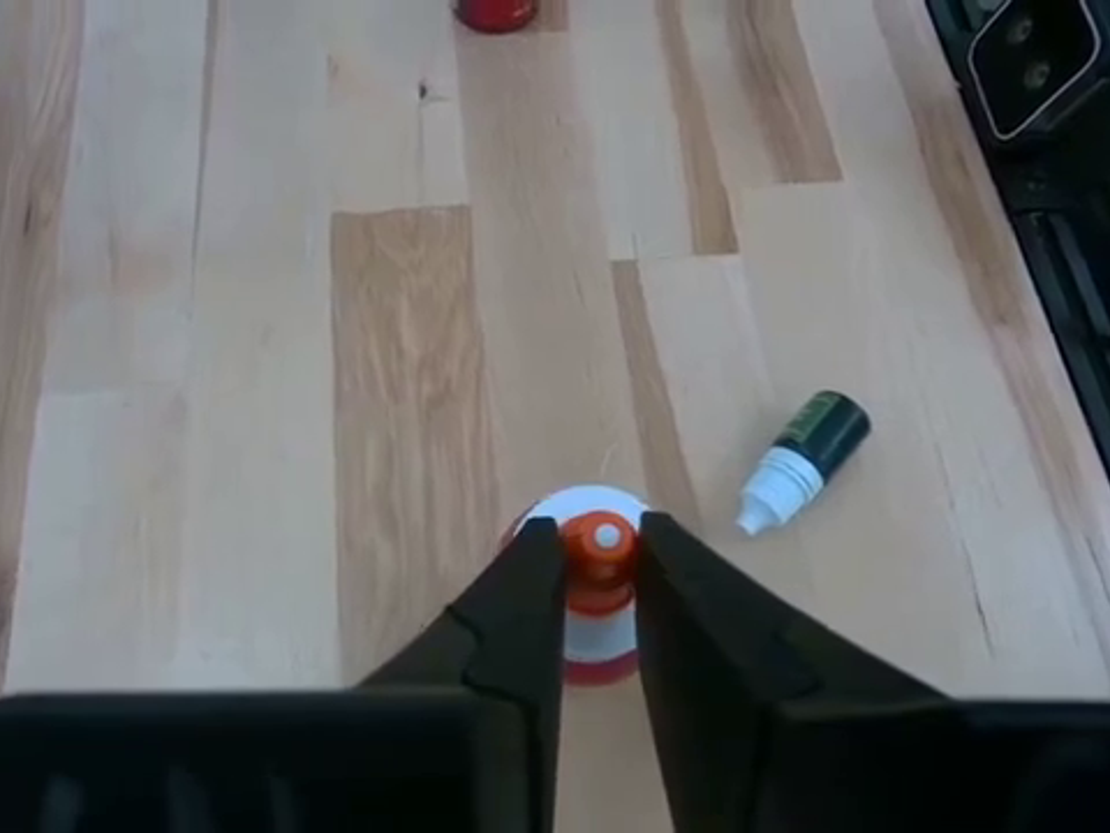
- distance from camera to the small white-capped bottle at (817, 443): 21 centimetres
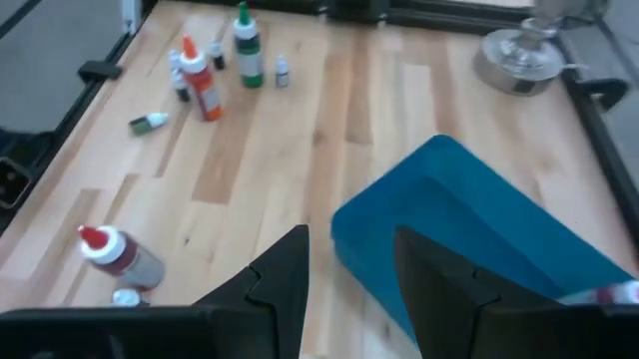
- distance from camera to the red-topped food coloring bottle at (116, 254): 26 centimetres
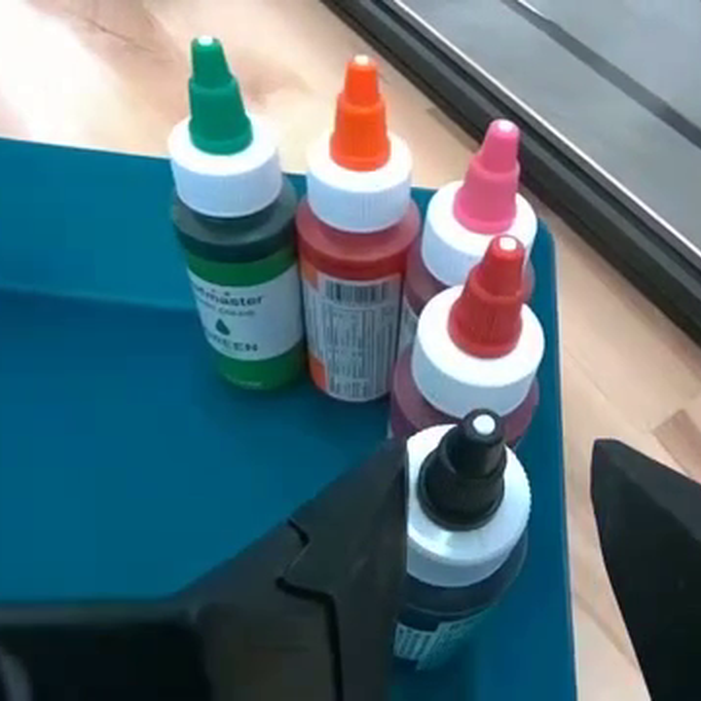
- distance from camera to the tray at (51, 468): 21 centimetres
